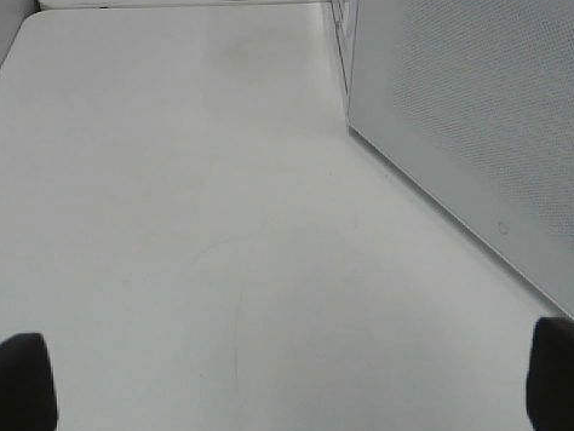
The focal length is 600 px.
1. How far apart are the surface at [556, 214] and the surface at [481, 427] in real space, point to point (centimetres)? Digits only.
13.8
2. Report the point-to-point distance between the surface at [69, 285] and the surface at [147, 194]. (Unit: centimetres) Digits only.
10.1
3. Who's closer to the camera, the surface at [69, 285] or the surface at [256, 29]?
surface at [69, 285]
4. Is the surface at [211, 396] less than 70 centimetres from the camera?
Yes
